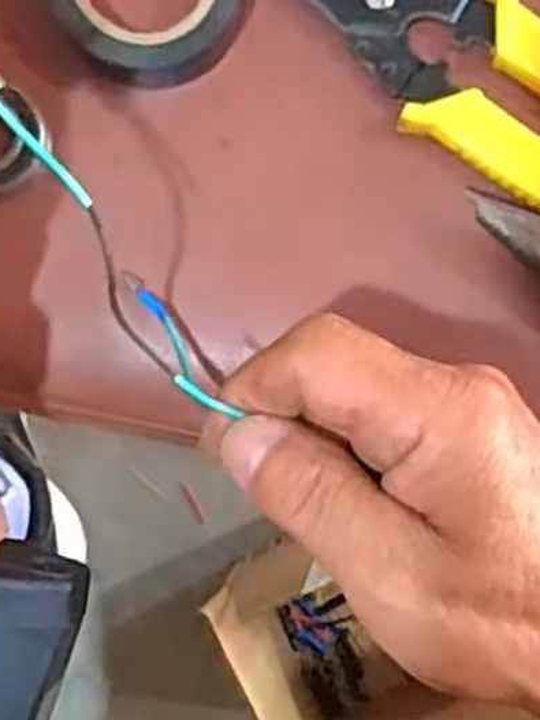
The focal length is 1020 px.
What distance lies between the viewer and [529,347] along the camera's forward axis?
32.4 cm

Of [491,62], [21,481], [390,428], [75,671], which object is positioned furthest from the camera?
[75,671]

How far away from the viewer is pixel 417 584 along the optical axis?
0.782ft

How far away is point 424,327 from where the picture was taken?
0.331m

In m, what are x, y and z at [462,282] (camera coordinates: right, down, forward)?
(0.061, -0.024, 0.327)

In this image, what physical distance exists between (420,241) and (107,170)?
9.9 cm

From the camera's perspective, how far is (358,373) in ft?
0.821

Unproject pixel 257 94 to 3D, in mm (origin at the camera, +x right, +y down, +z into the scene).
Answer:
(-3, -80, 331)

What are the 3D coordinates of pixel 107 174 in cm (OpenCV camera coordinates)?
(-4.9, -5.6, 33.2)

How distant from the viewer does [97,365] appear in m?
0.336

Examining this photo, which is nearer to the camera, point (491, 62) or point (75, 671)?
point (491, 62)

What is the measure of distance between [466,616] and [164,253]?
153mm

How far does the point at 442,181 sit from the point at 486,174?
1.4 centimetres

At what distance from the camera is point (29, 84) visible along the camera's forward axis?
0.331 m

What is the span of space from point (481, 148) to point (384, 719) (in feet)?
1.588

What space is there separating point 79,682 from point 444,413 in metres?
0.612

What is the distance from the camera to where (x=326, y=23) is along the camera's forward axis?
0.328 metres

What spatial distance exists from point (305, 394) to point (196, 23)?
125 millimetres

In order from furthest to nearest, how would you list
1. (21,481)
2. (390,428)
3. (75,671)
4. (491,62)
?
(75,671), (21,481), (491,62), (390,428)

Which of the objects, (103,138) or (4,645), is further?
(103,138)

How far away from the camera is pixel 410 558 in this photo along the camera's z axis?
24.0cm

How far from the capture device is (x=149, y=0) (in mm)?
330

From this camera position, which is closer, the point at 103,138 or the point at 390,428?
the point at 390,428
